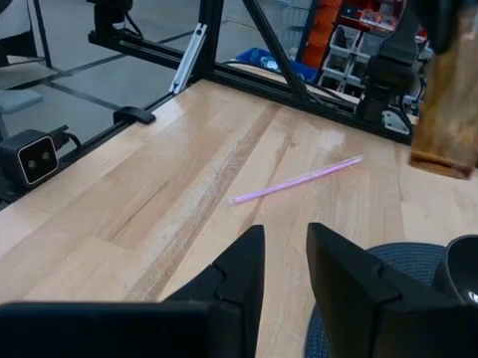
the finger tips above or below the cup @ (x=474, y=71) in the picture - Below
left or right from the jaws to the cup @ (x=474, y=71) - Right
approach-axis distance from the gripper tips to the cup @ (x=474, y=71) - 0.212 m
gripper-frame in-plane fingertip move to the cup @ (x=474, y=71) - 0.191 m right, 0.047 m up
